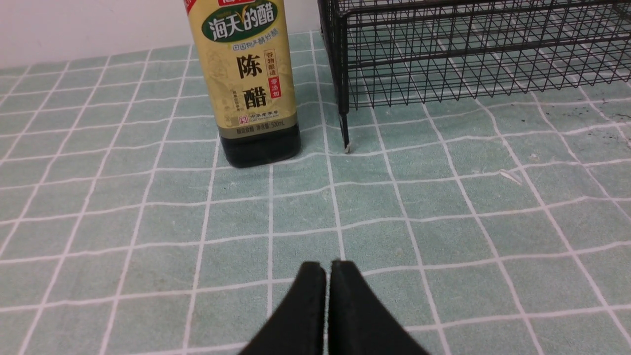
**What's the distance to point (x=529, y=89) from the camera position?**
Depth: 427 millimetres.

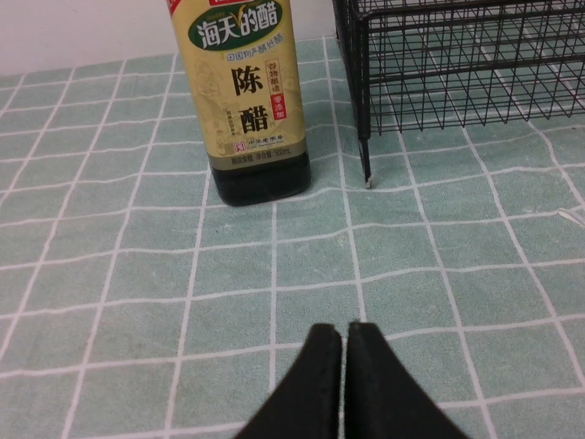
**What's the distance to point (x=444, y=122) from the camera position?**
Depth: 421 millimetres.

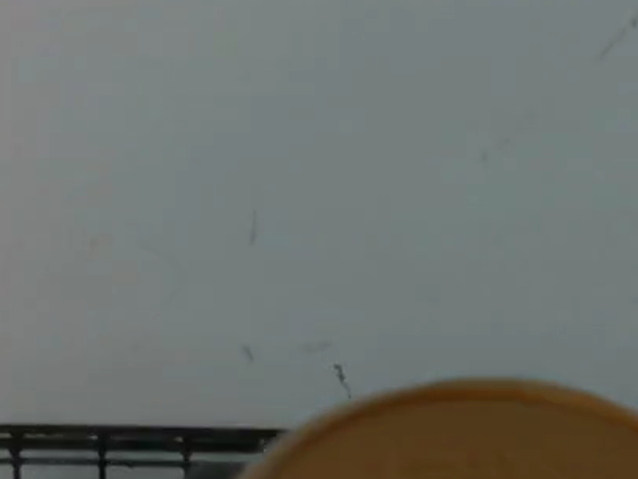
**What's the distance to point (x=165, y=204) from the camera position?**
Depth: 363 millimetres.

